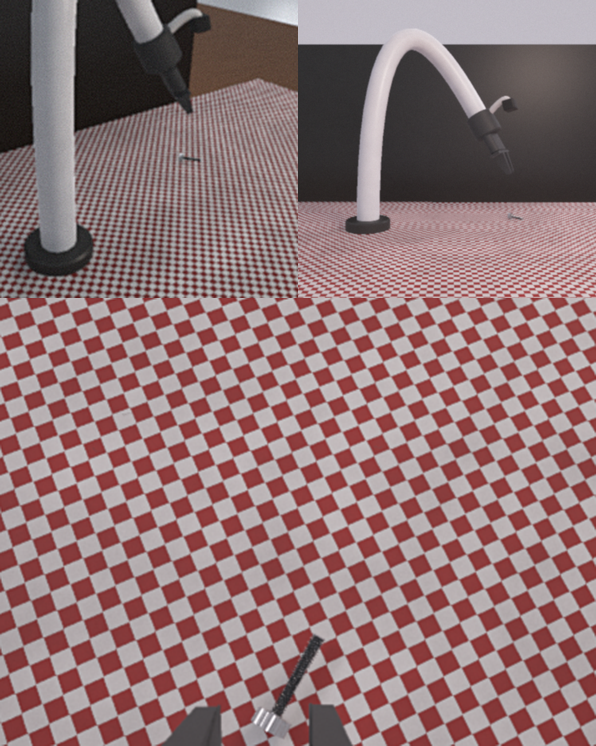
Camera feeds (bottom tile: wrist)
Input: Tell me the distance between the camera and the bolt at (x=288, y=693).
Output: 22.7 cm
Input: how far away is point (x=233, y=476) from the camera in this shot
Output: 26.4 cm
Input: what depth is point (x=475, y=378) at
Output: 27.5 cm
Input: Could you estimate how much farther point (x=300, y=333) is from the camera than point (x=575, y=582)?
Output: 4.0 cm
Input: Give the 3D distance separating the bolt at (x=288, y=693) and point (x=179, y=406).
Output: 13.6 cm
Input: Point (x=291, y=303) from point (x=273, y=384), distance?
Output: 4.4 cm
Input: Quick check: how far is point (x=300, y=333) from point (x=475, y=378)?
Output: 8.5 cm
